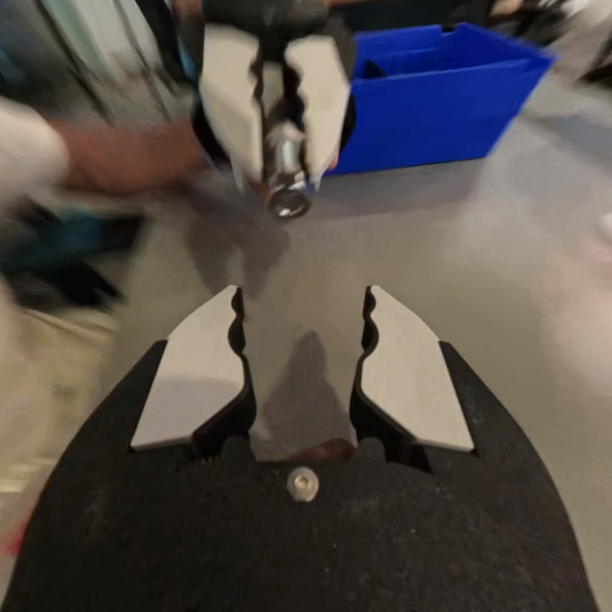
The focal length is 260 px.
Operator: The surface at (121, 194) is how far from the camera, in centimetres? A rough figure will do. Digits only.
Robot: 34
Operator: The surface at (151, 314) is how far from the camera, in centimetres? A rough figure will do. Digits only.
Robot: 23
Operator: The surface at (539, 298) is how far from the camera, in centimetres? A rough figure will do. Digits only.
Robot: 23
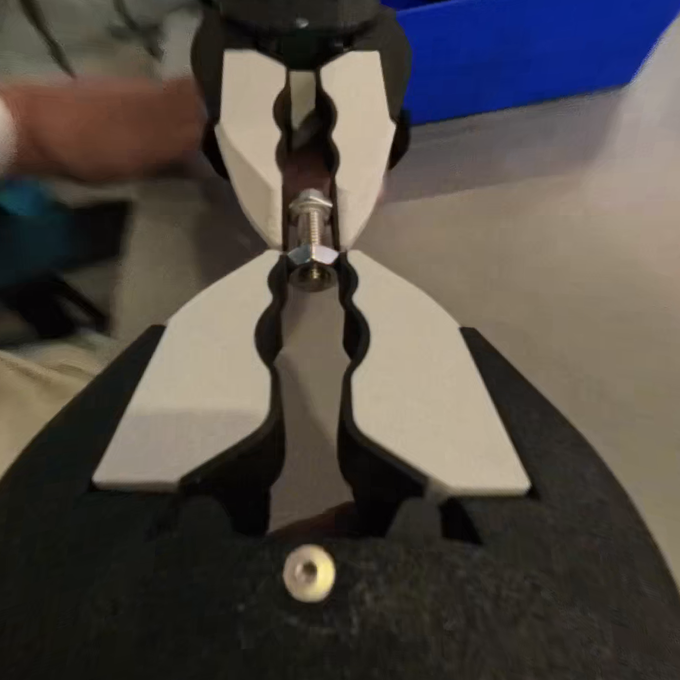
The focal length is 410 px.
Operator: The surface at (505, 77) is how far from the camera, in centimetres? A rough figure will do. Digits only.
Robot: 33
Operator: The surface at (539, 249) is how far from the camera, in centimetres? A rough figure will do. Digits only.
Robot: 28
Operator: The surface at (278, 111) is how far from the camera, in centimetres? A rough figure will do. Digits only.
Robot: 16
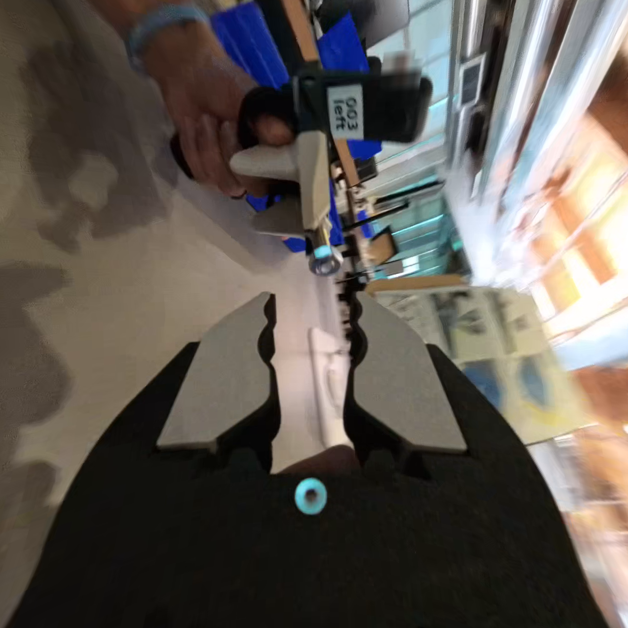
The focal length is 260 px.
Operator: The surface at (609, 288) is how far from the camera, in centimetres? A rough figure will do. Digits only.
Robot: 272
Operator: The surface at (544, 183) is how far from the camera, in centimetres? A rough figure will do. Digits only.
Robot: 356
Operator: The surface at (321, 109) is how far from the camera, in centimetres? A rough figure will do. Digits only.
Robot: 15
